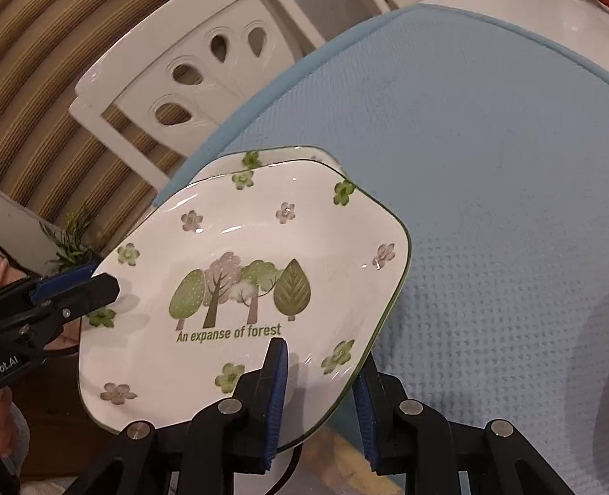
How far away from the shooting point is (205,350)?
0.499ft

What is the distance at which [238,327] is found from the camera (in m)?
0.155

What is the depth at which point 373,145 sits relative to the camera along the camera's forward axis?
0.791ft

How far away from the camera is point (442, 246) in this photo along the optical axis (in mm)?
188

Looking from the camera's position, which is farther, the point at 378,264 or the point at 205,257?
the point at 205,257

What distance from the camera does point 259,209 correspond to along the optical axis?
188mm

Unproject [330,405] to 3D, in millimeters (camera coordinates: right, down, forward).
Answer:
(9, 55, 96)

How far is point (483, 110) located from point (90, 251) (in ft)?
5.541

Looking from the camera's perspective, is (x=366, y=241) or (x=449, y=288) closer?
(x=366, y=241)

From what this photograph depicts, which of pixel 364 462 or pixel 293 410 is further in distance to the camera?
pixel 364 462

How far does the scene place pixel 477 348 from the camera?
0.153 meters

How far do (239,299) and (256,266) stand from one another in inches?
0.86

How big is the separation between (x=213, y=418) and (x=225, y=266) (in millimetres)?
121

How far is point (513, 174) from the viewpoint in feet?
0.619

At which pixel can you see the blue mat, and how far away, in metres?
(507, 145), 0.200 metres

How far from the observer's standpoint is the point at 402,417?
6.9 centimetres

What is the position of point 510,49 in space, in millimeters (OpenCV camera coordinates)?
(241, -245, 241)

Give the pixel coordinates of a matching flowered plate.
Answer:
(310, 153)

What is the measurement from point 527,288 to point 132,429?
0.700 ft
